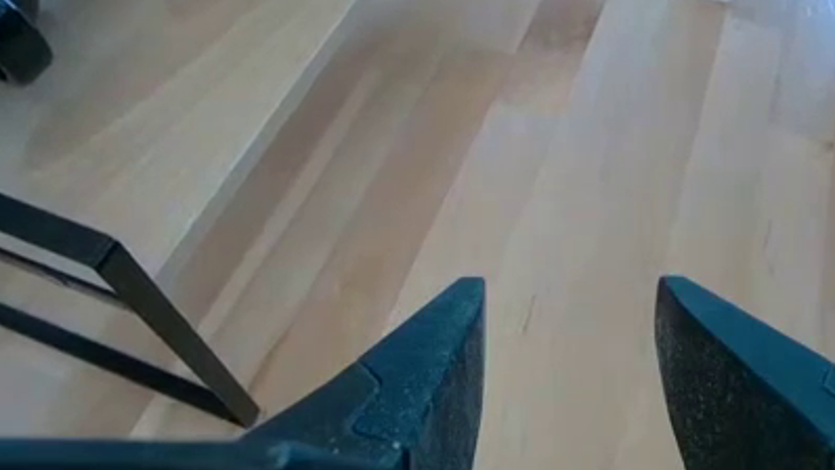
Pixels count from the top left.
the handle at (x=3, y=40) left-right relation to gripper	left
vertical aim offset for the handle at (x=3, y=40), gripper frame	up 0.9 in
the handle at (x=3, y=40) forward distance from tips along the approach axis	5.2 in
